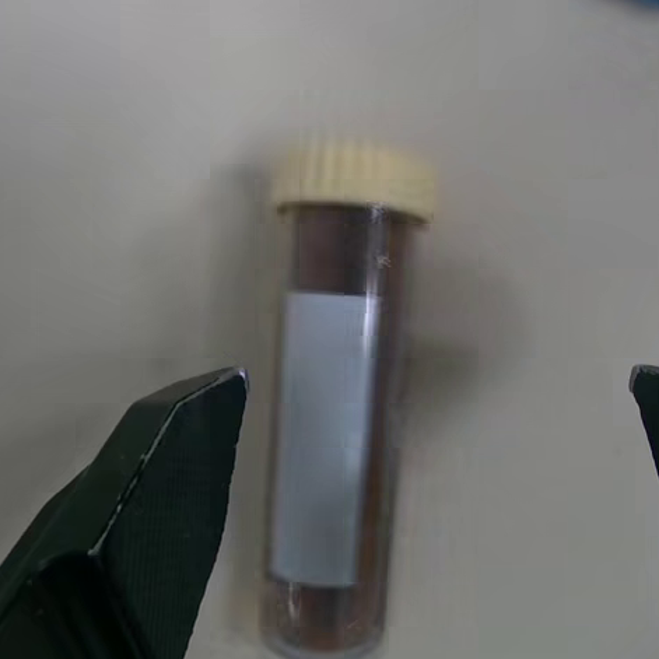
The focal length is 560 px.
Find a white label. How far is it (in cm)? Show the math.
Position in the image: (328, 370)
Edge pixels: (314, 584), (332, 296)
Apparent size = sqrt((332 - 314)^2 + (584 - 296)^2) = 289 px
Actual size ≈ 6.1 cm
Depth = focal length * actual size / apparent size = 560 * 6.1 / 289 = 11.8 cm
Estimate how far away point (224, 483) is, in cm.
9.0
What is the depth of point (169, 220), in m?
0.129
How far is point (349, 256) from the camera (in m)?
0.114
